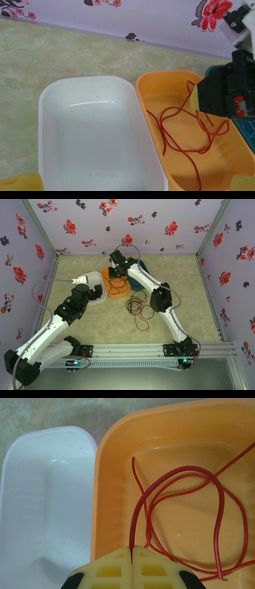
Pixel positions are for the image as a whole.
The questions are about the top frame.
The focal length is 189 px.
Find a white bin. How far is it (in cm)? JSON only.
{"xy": [100, 151], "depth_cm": 32.8}
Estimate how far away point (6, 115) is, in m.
0.338
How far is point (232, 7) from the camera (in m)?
0.482
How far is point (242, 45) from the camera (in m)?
0.215
